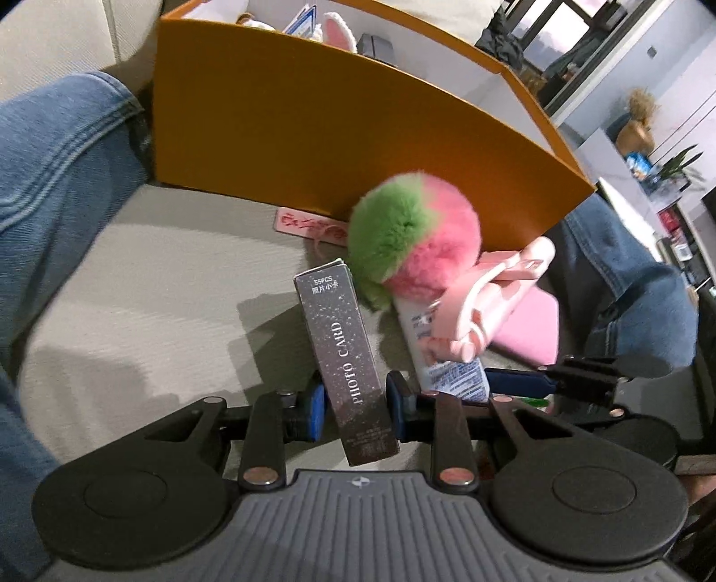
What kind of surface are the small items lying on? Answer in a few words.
A beige padded seat
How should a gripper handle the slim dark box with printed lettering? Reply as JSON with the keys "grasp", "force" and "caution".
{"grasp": "close the jaws on two opposite long sides", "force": "light to moderate", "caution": "avoid crushing the thin box"}
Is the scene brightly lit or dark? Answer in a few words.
Brightly lit, with visible shadows
What is the distance between the camera and the pink tag at [309, 222]? In inches, please. Answer in a sentence.
In camera coordinates, the pink tag at [309, 222] has a depth of 9.1 inches.
